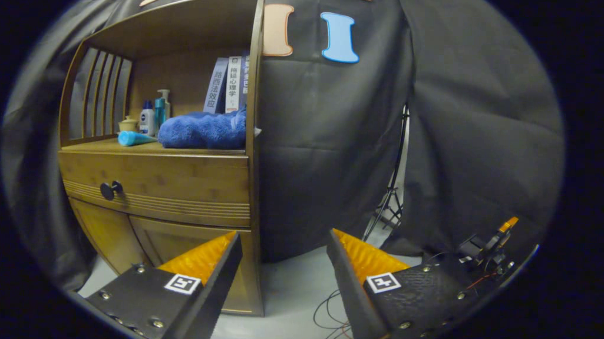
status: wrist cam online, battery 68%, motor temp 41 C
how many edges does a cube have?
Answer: A cube has 12 edges.
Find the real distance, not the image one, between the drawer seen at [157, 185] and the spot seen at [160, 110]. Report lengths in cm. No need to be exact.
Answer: 40
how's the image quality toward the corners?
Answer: Dark, with heavy fisheye vignetting.
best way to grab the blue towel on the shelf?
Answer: Pinch a thick fold from the front and lift slowly so it doesn't drag the nearby items.
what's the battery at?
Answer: The battery is at 68%.
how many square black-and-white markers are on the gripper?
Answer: There are two, one on each finger.
